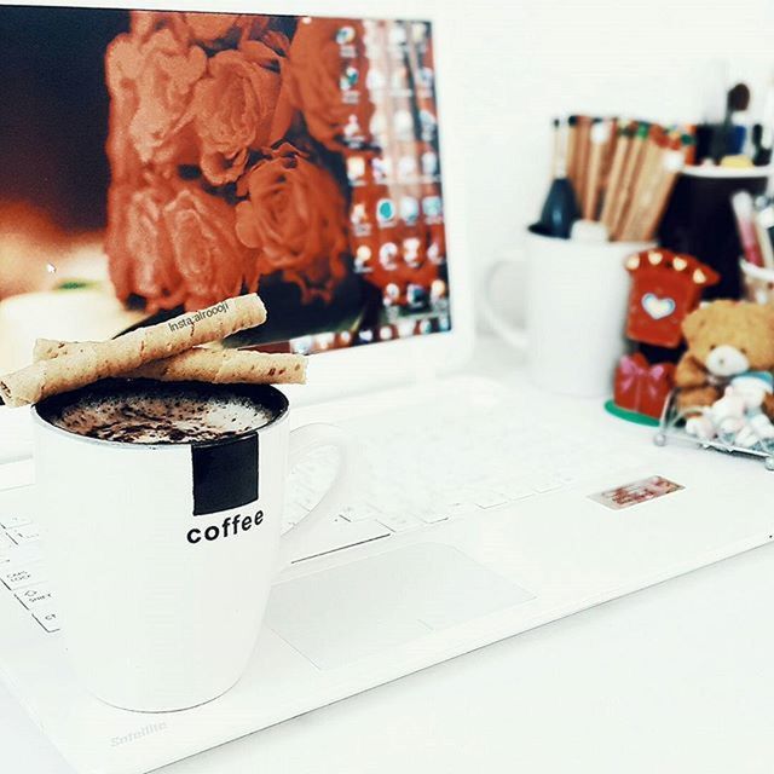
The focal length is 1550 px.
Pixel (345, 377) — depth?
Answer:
0.839 m
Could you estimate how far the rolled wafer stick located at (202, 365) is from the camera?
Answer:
0.550 m
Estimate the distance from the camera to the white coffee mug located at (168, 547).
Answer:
0.521 m
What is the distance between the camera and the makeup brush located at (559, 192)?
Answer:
0.920 m
